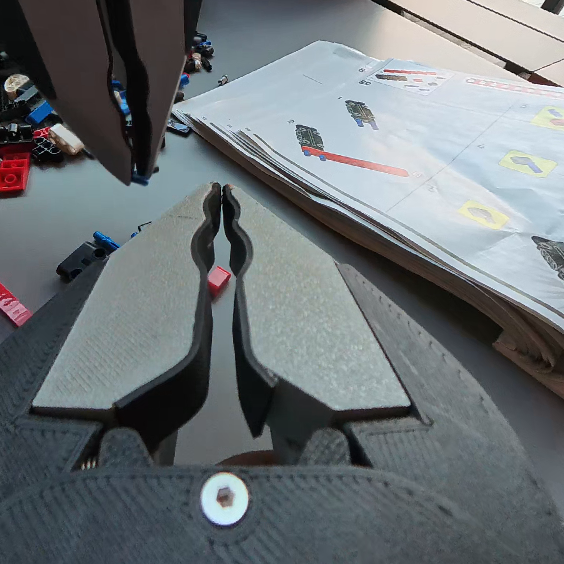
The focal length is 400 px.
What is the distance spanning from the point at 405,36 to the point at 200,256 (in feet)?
1.370

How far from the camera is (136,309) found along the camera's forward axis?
0.264ft

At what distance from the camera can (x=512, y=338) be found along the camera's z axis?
21.1 cm

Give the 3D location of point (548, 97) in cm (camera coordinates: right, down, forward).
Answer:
(18.0, -13.0, 28.8)

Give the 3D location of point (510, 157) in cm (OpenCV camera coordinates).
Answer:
(13.4, -7.8, 25.4)

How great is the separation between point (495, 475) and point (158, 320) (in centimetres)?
5.9

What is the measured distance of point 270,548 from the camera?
0.051 metres

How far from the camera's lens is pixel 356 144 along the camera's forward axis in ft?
0.870

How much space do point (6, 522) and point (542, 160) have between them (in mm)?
292

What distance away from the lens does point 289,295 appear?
0.293ft

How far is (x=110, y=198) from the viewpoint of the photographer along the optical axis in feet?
0.739

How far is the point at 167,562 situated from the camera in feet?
0.157

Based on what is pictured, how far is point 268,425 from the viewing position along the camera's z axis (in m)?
0.083

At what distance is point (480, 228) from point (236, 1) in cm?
37.3

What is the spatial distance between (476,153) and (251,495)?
0.858 ft

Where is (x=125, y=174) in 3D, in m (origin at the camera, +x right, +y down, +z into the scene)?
(-0.075, -0.051, 0.174)

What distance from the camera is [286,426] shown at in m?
0.076
